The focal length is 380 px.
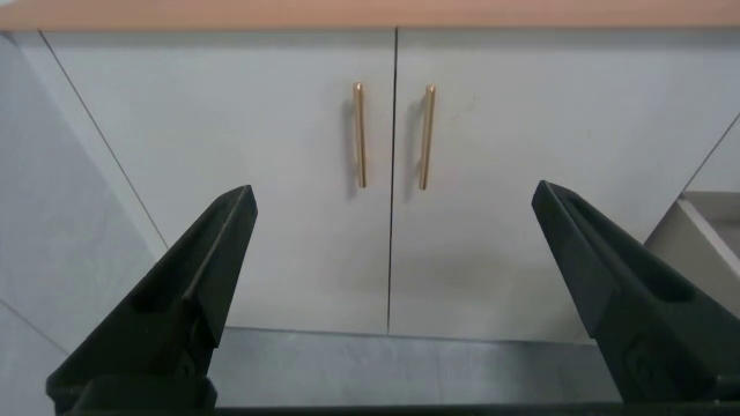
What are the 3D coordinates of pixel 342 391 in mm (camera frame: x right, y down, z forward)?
(-57, 387, 805)

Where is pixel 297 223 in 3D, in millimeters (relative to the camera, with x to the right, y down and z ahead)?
(-107, 18, 564)

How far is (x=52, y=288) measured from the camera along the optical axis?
1.536 ft

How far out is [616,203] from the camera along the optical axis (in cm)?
49.9

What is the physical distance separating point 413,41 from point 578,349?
2.664ft

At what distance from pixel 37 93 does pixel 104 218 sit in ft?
0.60

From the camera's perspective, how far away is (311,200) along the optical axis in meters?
0.53

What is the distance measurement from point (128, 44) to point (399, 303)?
54.7 cm

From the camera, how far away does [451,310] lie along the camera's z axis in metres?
0.69

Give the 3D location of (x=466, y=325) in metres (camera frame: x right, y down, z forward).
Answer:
(0.186, 0.219, 0.722)

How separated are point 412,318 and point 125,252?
0.50 meters

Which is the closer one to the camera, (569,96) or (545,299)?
(569,96)

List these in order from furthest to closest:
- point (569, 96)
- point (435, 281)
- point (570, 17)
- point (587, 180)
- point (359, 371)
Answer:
1. point (359, 371)
2. point (435, 281)
3. point (587, 180)
4. point (569, 96)
5. point (570, 17)

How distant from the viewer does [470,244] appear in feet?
1.86

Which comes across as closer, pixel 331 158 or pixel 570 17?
pixel 570 17

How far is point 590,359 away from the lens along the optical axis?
842 mm

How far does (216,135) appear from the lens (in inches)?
18.47

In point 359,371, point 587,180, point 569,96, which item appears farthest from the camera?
point 359,371

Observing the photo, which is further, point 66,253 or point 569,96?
point 66,253

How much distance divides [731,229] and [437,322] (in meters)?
0.47

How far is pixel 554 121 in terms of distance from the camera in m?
0.42

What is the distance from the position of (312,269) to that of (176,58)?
0.37 m

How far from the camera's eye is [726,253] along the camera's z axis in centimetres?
51.6
